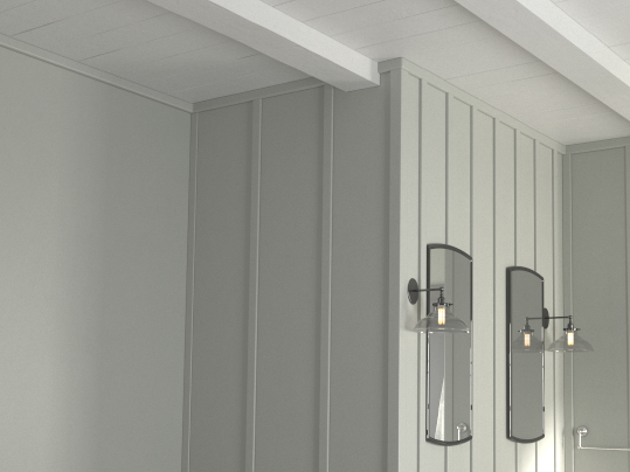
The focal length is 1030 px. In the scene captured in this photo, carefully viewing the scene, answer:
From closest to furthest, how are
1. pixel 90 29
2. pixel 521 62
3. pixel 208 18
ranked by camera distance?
pixel 208 18, pixel 90 29, pixel 521 62

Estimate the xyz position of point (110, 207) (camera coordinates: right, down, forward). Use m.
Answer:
(-0.91, -0.13, 4.57)

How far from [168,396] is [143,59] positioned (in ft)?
5.06

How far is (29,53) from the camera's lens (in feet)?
14.0

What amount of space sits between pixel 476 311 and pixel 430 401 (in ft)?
2.00

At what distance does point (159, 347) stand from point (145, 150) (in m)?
0.92

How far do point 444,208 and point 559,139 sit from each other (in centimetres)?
135

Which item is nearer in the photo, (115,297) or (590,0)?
(590,0)

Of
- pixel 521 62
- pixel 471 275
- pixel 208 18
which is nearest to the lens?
pixel 208 18

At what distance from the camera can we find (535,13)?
12.2ft

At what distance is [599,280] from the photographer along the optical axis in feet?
18.4

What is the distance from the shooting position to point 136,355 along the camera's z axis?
4617 mm

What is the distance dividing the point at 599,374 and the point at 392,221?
6.16 feet

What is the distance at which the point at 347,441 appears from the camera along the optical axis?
4304 mm

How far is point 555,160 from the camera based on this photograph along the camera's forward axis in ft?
18.8

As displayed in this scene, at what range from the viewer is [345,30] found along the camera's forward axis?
4117 millimetres

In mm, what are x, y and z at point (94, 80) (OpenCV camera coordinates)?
(-973, -686, 4562)

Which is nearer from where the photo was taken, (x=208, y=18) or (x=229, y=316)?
(x=208, y=18)

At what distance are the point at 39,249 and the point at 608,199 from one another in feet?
10.1

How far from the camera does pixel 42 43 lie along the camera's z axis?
4.26 meters

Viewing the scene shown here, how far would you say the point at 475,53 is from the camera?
437 cm

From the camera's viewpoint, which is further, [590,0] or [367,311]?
[367,311]

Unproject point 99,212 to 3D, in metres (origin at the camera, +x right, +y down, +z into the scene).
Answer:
(-0.95, -0.11, 4.52)
